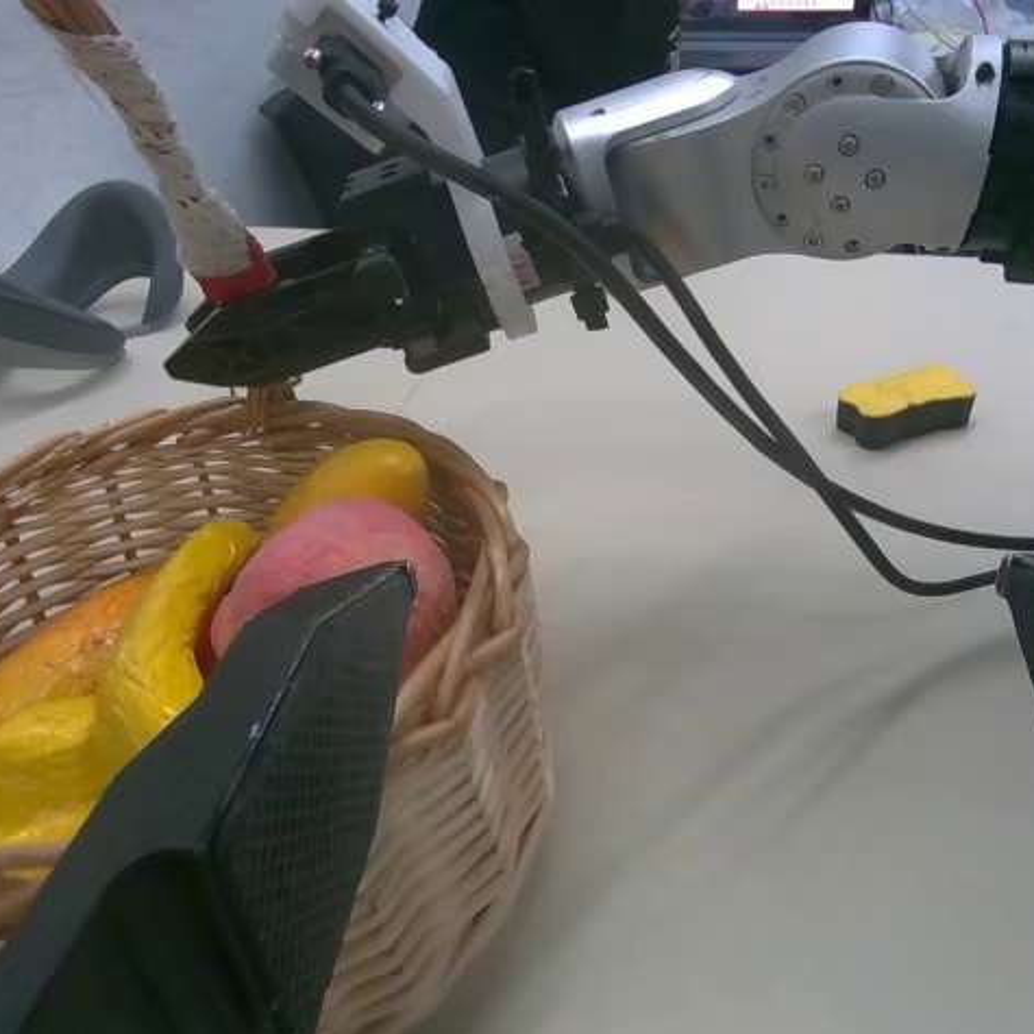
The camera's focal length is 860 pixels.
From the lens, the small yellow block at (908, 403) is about 0.427m away.
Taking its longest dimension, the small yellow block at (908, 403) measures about 0.072m.
